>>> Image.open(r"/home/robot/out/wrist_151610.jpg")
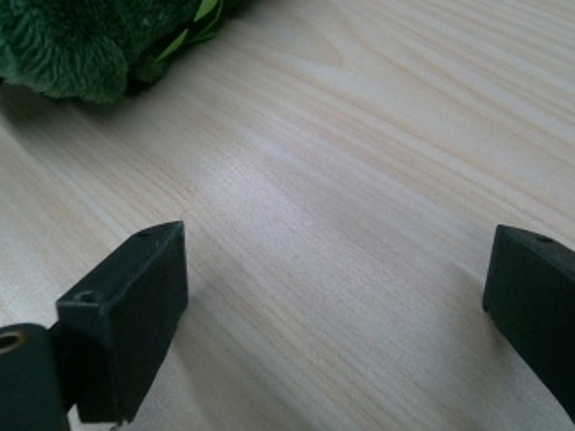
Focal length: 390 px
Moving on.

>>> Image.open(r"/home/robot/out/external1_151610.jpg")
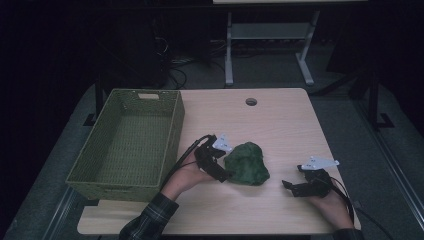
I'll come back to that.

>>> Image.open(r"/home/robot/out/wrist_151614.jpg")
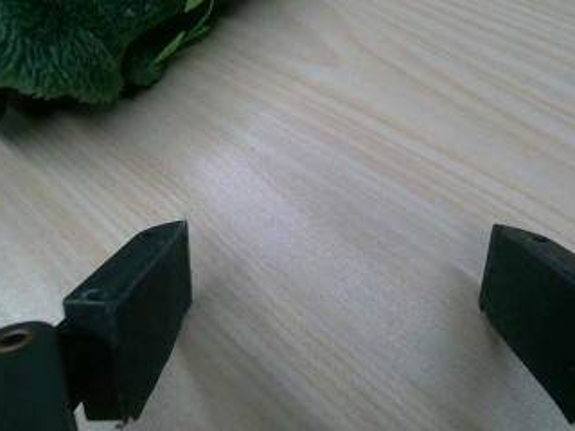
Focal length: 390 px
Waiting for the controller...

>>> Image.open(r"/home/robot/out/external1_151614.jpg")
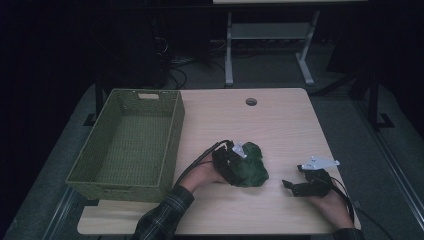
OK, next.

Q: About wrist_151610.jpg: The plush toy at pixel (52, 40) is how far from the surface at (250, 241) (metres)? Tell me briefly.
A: 0.078 metres
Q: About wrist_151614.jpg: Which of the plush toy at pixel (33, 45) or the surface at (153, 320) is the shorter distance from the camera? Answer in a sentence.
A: The surface at (153, 320) sits closer.
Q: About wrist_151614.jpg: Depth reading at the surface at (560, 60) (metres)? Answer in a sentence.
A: It's about 0.148 metres away.
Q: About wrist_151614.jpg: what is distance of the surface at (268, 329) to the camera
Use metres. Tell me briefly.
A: Close to 0.102 metres.
